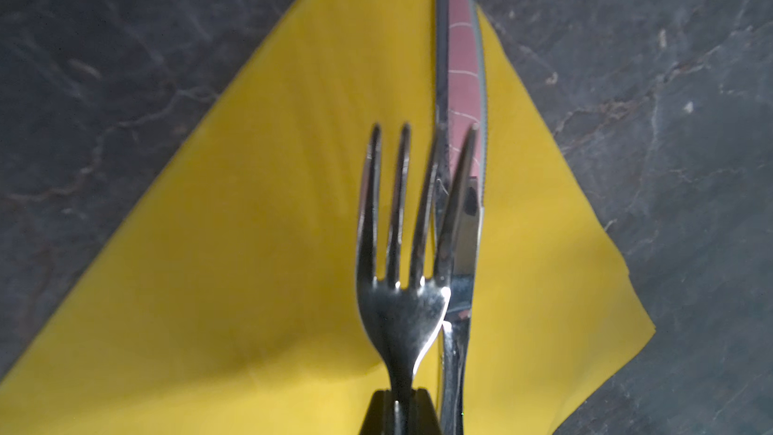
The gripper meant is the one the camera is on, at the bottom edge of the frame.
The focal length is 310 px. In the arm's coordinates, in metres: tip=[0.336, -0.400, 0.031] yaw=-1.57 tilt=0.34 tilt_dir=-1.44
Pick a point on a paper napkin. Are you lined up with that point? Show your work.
Paper napkin: at (236, 275)
Going straight down, the gripper lands at: (380, 368)
Offset right in the image ≈ -0.037 m
Offset up in the image ≈ 0.042 m
Image right, in the arm's axes = (cos(yaw), sin(yaw)) = (cos(-1.57), sin(-1.57)) = (0.001, -1.000)
Image up, in the arm's axes = (-sin(yaw), cos(yaw)) = (1.000, 0.001)
Move = offset right × image right + offset up × image up = -0.037 × (0.001, -1.000) + 0.042 × (1.000, 0.001) = (0.042, 0.037) m
Target = tip + move = (0.336, -0.400) + (0.042, 0.037) = (0.378, -0.363) m
Length of the move = √(0.042² + 0.037²) = 0.056 m
Lined up (within 0.02 m)? 0.056 ≥ 0.02, so no
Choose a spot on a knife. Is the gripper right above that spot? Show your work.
Knife: at (464, 80)
Going straight down, the gripper lands at: (380, 368)
Offset right in the image ≈ 0.022 m
Offset up in the image ≈ 0.084 m
Image right, in the arm's axes = (cos(yaw), sin(yaw)) = (cos(-1.57), sin(-1.57)) = (0.001, -1.000)
Image up, in the arm's axes = (-sin(yaw), cos(yaw)) = (1.000, 0.001)
Move = offset right × image right + offset up × image up = 0.022 × (0.001, -1.000) + 0.084 × (1.000, 0.001) = (0.084, -0.022) m
Target = tip + move = (0.336, -0.400) + (0.084, -0.022) = (0.420, -0.422) m
Length of the move = √(0.084² + (-0.022)²) = 0.087 m
Lined up (within 0.02 m)? 0.087 ≥ 0.02, so no
